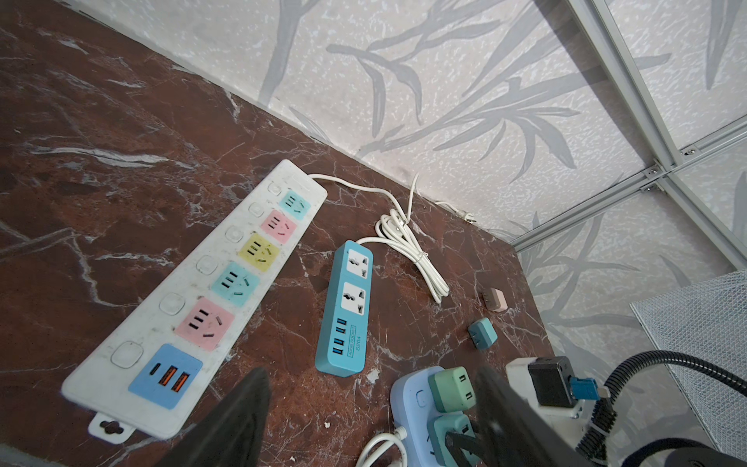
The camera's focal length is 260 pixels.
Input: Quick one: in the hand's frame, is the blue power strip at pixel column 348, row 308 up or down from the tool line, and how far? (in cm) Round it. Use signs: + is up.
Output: -14
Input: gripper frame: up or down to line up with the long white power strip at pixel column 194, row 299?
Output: down
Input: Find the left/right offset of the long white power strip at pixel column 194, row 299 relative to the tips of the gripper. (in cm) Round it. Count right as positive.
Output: -16
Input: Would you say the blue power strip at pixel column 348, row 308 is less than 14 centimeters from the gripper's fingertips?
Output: No.
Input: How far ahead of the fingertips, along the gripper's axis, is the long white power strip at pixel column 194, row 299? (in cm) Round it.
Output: 13
